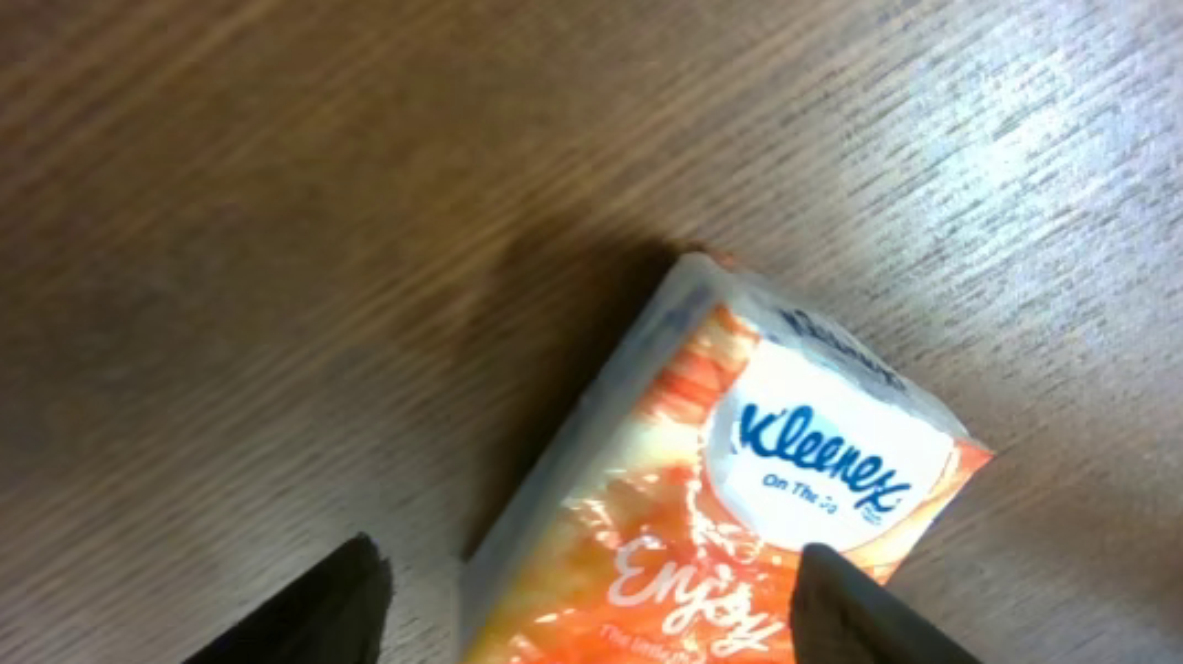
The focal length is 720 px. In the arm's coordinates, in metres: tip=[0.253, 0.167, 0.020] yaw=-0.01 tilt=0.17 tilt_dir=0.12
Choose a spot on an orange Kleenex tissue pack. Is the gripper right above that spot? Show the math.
Orange Kleenex tissue pack: at (736, 506)
Going straight down, the gripper lands at: (577, 549)
Offset right in the image ≈ 0.022 m
Offset up in the image ≈ 0.005 m
Image right, in the arm's axes = (cos(yaw), sin(yaw)) = (cos(-0.01), sin(-0.01)) = (1.000, -0.010)
Image up, in the arm's axes = (-sin(yaw), cos(yaw)) = (0.010, 1.000)
Move = offset right · image right + offset up · image up = 0.022 · (1.000, -0.010) + 0.005 · (0.010, 1.000) = (0.022, 0.005) m
Target = tip + move = (0.253, 0.167) + (0.022, 0.005) = (0.275, 0.172) m
Distance to move = √(0.022² + 0.005²) = 0.023 m
Lined up (within 0.02 m)? 0.023 ≥ 0.02, so no
